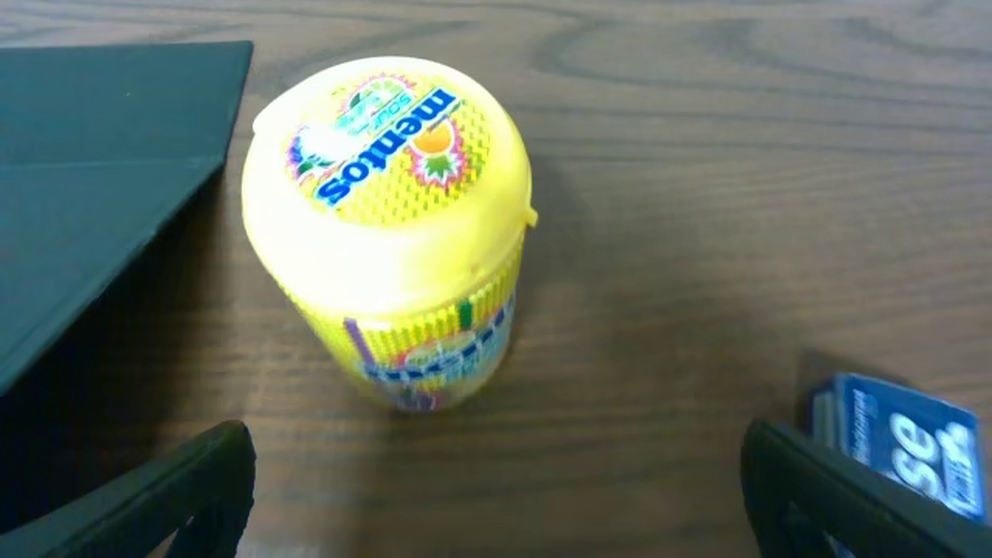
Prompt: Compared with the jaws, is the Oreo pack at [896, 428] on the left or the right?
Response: right

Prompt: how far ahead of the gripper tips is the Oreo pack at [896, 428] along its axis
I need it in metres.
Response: 0.037

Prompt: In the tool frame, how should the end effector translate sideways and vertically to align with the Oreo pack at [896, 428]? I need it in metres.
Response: 0.112 right / 0.024 down

